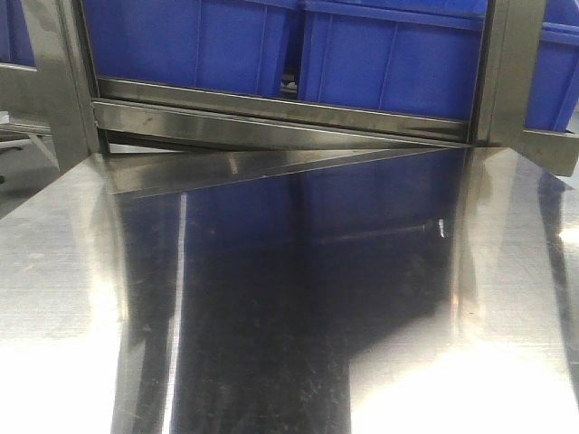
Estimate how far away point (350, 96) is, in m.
0.722
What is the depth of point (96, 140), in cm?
67.0
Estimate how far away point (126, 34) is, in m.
0.702
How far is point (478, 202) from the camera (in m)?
0.711
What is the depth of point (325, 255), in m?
0.383
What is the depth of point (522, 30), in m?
0.605
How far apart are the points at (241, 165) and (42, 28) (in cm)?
32.4
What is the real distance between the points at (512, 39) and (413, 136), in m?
0.185
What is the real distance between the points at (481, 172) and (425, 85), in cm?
16.5
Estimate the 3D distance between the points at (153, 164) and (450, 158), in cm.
49.2
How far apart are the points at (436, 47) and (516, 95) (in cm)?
14.4
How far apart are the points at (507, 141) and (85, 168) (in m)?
0.633
